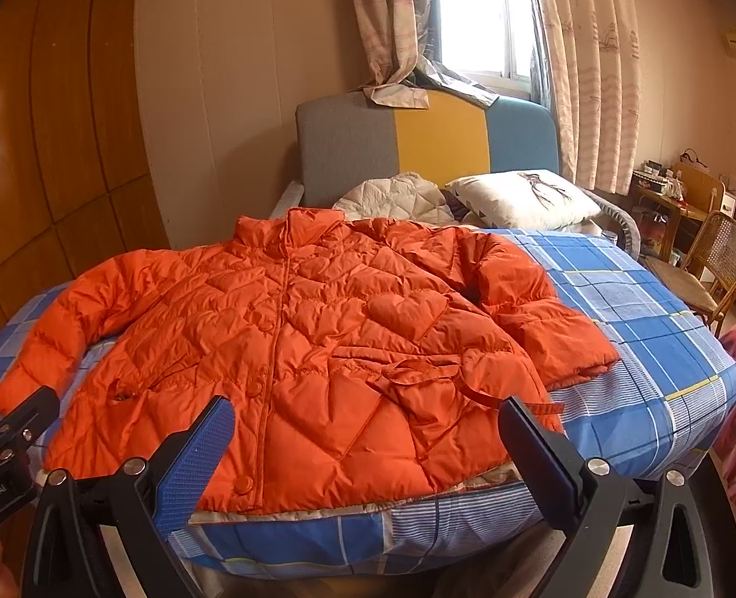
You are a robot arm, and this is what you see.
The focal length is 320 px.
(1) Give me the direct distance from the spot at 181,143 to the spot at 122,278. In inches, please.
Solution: 51.9in.
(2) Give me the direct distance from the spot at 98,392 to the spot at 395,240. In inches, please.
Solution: 19.5in.
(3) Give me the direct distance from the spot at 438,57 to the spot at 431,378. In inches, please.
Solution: 58.5in.
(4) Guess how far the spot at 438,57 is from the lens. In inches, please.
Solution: 44.6in.
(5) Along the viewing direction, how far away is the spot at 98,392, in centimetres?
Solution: 26.5cm.
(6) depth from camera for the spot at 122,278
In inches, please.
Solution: 17.5in.
